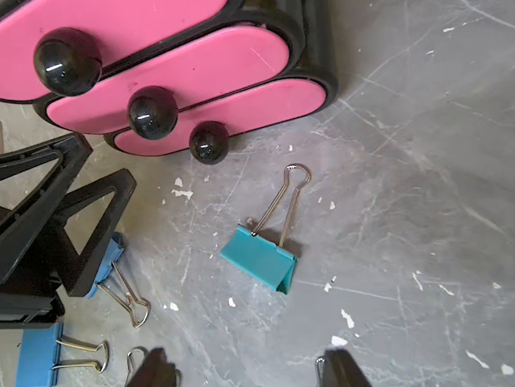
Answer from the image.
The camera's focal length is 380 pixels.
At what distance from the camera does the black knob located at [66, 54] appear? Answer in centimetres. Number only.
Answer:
17.5
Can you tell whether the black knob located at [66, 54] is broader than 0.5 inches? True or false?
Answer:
true
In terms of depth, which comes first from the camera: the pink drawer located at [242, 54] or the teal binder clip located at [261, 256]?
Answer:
pink drawer
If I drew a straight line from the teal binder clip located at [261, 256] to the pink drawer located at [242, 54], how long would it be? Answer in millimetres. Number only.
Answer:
131
